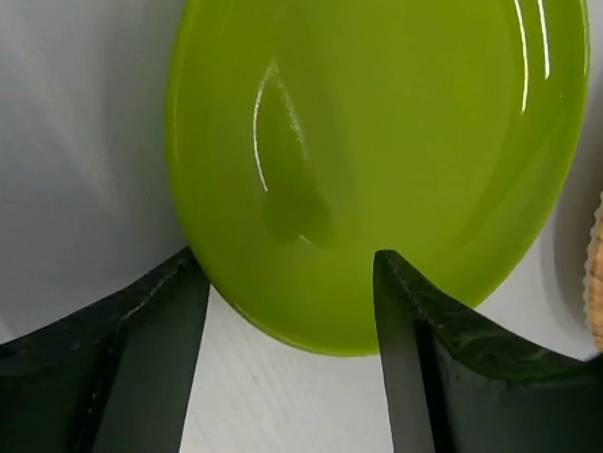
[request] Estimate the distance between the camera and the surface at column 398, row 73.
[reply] 15.3 cm
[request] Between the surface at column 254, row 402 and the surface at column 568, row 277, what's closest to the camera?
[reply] the surface at column 254, row 402
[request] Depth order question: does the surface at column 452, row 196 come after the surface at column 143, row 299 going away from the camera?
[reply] yes
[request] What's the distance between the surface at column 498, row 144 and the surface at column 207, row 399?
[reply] 12.9 cm
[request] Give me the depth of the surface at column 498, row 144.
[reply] 18.2 cm
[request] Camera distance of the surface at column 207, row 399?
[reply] 17.2 cm
